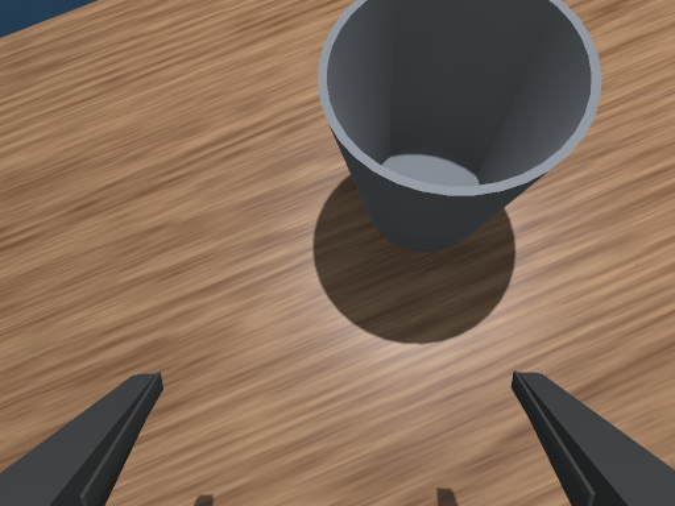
Operator: Please report the distance between the lens and point [665, 78]. [cm] Number only.
Robot: 24.6
Operator: Tell me which of point [431, 16] and point [119, 243] sits nearer to the lens.
Robot: point [431, 16]
Operator: What's the depth to the cup at [454, 107]? [cm] Number only.
Robot: 21.2
Operator: Find the distance between the cup at [454, 107] and point [665, 78]. [cm] Number only.
Robot: 13.3
Operator: I want to know how far point [199, 92] is from the camera. [cm] Number only.
Robot: 27.0
Operator: How far from the camera would you say point [638, 276] is? [cm] Number only.
Robot: 21.4
Operator: Need depth of point [513, 477] from the camera. [cm] Number only.
Robot: 19.3
